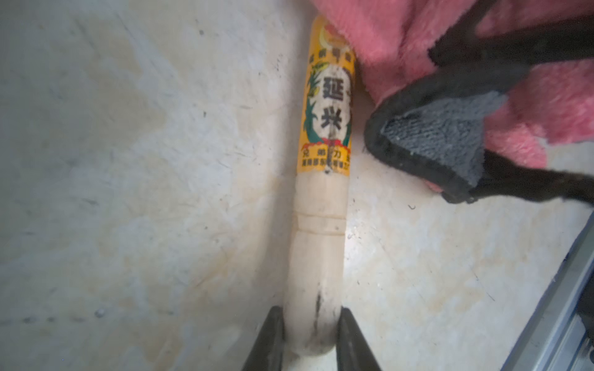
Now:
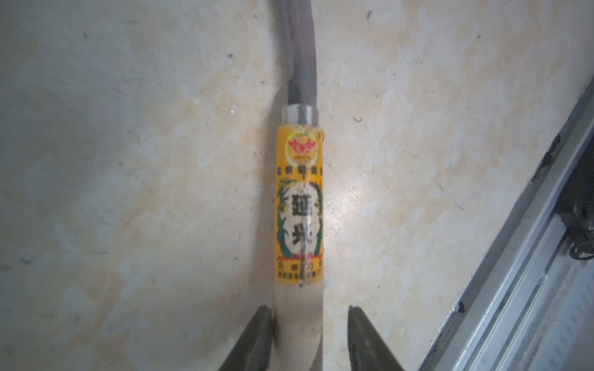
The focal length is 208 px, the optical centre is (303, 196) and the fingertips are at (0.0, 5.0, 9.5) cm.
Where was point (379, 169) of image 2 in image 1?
[425, 254]
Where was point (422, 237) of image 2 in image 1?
[456, 326]
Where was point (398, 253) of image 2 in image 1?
[434, 340]
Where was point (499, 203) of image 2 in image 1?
[526, 297]
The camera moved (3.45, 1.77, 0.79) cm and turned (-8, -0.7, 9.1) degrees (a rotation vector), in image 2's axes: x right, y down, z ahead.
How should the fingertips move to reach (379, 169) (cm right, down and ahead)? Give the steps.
In image 1: (425, 254)
Lens distortion: small
With the camera's turn undone = (425, 254) rotated by (8, 0.7, -9.1) degrees = (431, 204)
Shift in x = 431 - 379 = 52 px
Pixels from centre = 431 - 303 = 128 px
Depth = (focal length * move right - pixels from centre * move ahead) / shift = (208 * 3.45 - 128 * 0.79) / 52 = (717.6 - 101.12) / 52 = 616.48 / 52 = 11.9 cm
Right of the camera ≈ 4.4 cm
Down from the camera ≈ -1.4 cm
Offset = (right, down, depth) - fingertips = (4.4, -1.4, 11.9) - (0.0, 5.0, 9.5) = (4.4, -6.4, 2.4) cm
Between the fingers? no
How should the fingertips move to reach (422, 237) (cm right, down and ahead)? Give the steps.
In image 1: (456, 326)
Lens distortion: small
With the camera's turn undone = (456, 326) rotated by (8, 0.7, -9.1) degrees = (465, 266)
Shift in x = 465 - 422 = 43 px
Pixels from centre = 465 - 303 = 162 px
Depth = (focal length * move right - pixels from centre * move ahead) / shift = (208 * 3.45 - 162 * 0.79) / 43 = (717.6 - 127.98) / 43 = 589.62 / 43 = 13.7 cm
Right of the camera = (x - centre x) * depth / focal length = (422 - 303) * 13.7 / 208 = 7.8 cm
Down from the camera = (y - centre y) * depth / focal length = (237 - 196) * 13.7 / 208 = 2.7 cm
Offset = (right, down, depth) - fingertips = (7.8, 2.7, 13.7) - (0.0, 5.0, 9.5) = (7.8, -2.3, 4.2) cm
Between the fingers? no
